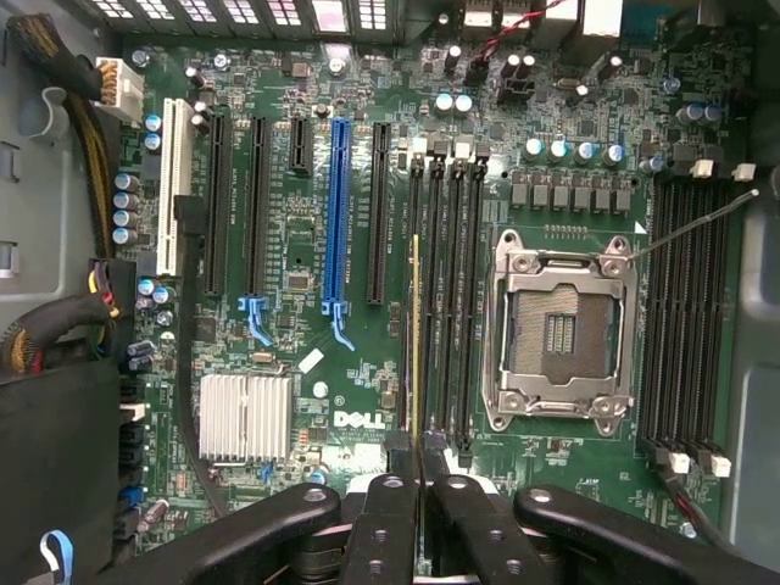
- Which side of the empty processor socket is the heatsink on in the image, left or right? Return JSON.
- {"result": "left"}
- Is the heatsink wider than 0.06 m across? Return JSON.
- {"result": false}
